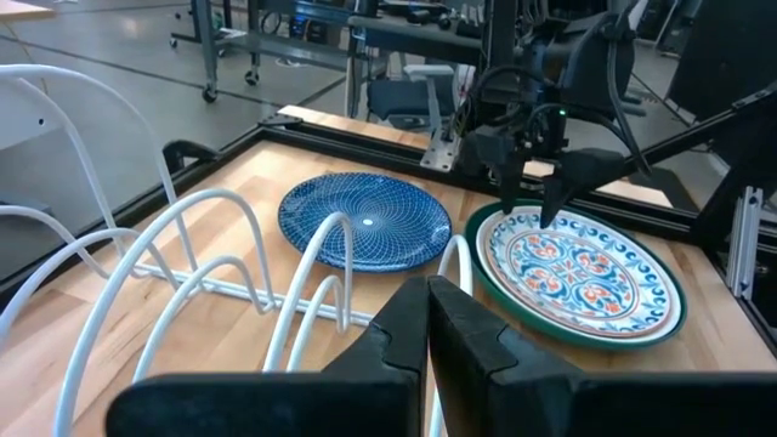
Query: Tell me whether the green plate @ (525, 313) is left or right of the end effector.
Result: Right, judging by the image.
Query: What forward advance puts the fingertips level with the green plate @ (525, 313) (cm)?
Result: 22.7 cm forward.
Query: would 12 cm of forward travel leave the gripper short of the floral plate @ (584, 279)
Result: Yes.
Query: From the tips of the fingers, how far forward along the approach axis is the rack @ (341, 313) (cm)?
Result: About 21.8 cm, forward only.
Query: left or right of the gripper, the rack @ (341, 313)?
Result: Left for the rack @ (341, 313).
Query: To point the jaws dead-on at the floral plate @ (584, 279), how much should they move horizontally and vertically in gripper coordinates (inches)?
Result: In the tool frame, pointing the fingers straight at the floral plate @ (584, 279) calls for a shift of 8.4 in right and 6.4 in down.
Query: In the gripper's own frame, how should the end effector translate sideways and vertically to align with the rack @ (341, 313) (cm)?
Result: The alignment correction needed for the rack @ (341, 313) in the tool frame is 5.8 cm left and 15.0 cm down.
